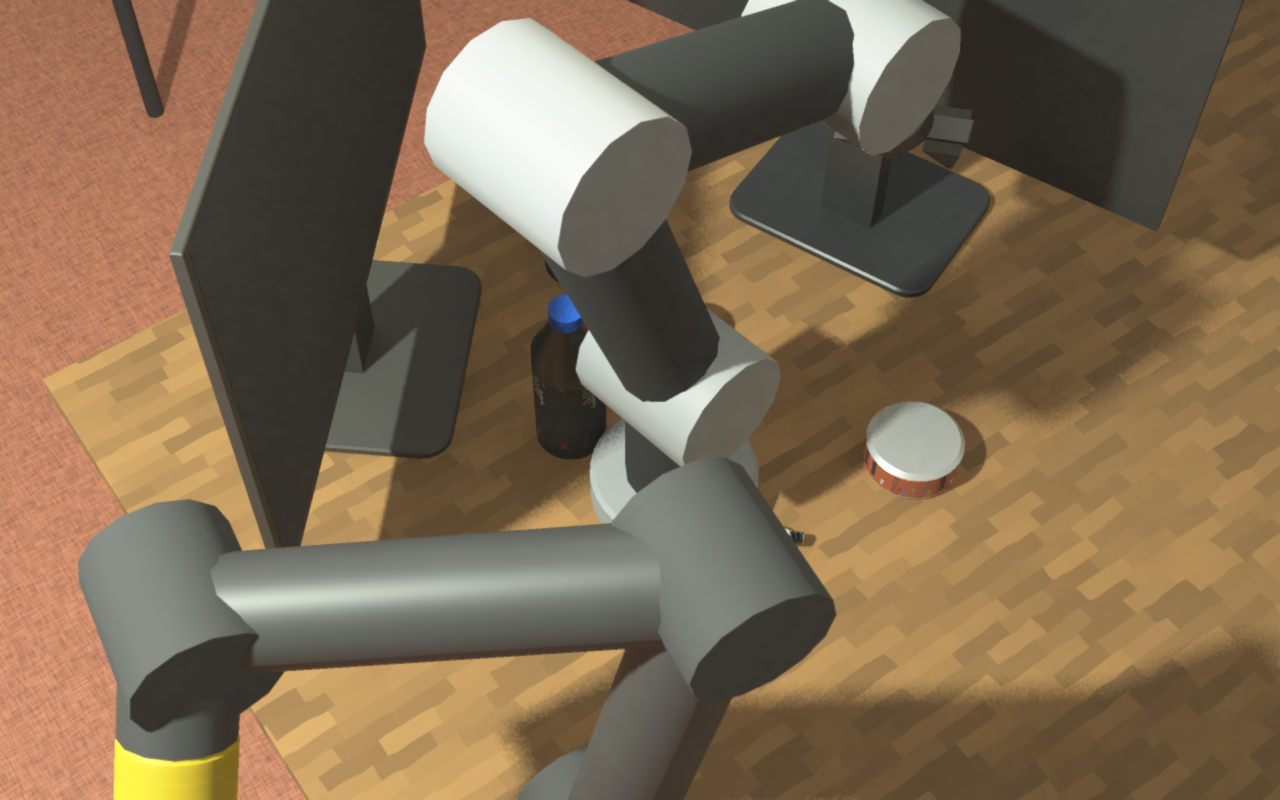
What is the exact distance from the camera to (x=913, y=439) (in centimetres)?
143.8

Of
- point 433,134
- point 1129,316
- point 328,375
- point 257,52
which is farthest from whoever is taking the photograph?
point 1129,316

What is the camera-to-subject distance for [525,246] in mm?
1616

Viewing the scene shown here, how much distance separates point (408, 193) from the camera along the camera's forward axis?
2623 millimetres

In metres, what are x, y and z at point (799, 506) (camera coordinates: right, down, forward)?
(0.137, 0.092, 1.438)

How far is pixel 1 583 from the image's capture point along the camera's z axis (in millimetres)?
2196

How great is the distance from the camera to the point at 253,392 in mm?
1127

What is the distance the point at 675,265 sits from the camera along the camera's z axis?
112.4cm

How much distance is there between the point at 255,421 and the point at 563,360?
306mm

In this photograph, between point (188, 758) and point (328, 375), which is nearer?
point (188, 758)

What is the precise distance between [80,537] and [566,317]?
1.158m

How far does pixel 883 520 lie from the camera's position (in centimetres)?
143.0

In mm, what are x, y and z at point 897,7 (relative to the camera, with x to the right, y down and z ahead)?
(177, -270, 1147)

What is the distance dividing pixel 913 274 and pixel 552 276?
342mm

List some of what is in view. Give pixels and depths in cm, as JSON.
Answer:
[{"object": "can", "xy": [913, 449], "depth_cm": 143.2}]

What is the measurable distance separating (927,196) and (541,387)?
48.1 cm

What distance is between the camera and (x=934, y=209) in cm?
163.5

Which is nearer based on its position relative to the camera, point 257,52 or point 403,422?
point 257,52
